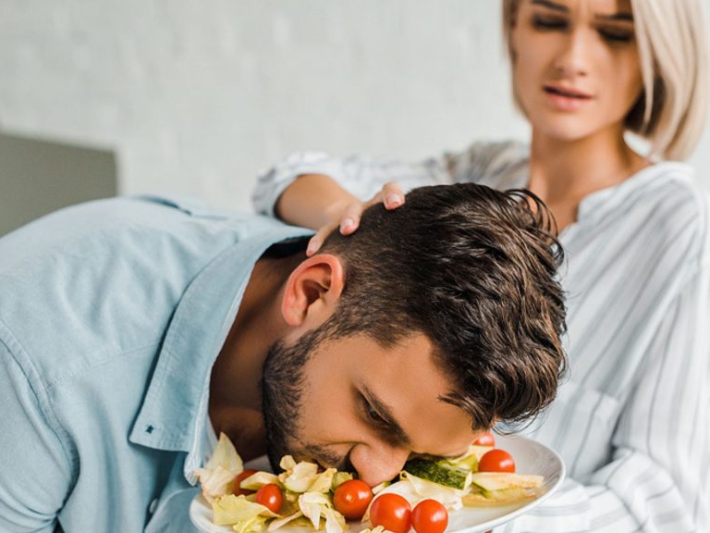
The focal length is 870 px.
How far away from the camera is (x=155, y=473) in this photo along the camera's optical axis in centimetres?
108

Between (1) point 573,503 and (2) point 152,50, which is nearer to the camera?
(1) point 573,503

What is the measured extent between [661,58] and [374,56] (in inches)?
64.9

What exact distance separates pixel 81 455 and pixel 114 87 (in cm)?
263

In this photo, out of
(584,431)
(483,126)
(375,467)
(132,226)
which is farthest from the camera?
(483,126)

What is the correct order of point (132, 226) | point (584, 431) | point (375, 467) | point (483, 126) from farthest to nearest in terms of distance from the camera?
point (483, 126)
point (584, 431)
point (132, 226)
point (375, 467)

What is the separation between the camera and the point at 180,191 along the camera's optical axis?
3.27m

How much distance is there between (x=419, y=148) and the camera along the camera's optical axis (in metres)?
2.90

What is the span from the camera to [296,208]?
1407mm

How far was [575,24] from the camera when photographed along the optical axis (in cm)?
144

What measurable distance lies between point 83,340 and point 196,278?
0.16 m

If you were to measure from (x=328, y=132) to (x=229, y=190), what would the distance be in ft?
1.46

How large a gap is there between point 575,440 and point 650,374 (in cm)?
16

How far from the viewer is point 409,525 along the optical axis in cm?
88

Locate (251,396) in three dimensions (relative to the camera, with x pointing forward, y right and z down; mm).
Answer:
(1097, -129, 163)

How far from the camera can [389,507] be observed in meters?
0.87

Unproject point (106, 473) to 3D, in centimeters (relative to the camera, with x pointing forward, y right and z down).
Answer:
(104, -29, 24)

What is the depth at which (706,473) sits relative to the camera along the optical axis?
1280 mm

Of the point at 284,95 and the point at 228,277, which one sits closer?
the point at 228,277

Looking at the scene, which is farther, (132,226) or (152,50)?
(152,50)

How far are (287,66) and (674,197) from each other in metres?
1.97

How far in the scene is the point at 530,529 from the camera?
1066 mm

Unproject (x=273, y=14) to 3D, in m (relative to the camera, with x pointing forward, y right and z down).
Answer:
(3.11, -0.29, -0.90)
